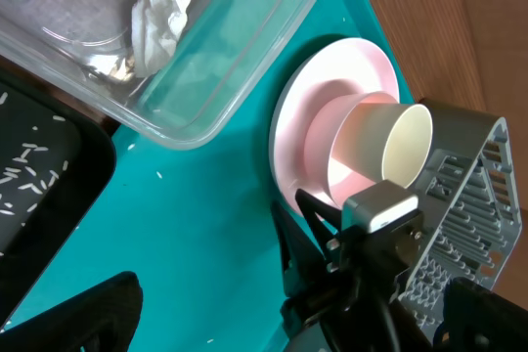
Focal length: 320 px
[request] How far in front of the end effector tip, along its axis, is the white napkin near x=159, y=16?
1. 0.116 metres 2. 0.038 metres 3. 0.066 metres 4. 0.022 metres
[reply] 1
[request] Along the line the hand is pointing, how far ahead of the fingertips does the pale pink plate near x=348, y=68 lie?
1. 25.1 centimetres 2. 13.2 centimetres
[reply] 1
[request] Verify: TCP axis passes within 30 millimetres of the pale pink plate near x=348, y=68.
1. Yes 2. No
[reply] 2
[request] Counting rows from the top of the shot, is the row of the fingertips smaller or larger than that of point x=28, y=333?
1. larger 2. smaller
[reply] 2
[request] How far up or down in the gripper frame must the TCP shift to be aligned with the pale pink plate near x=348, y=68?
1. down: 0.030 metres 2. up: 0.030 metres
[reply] 2
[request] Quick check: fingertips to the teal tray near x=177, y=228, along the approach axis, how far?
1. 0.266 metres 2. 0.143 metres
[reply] 2
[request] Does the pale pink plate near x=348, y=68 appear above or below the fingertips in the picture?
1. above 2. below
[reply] 1
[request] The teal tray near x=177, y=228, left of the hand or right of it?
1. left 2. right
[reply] 1
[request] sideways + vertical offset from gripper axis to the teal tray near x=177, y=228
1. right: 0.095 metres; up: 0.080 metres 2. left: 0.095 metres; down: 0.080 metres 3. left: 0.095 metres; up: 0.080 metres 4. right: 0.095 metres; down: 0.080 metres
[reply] 2
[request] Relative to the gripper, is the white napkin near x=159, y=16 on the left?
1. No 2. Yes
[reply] 2
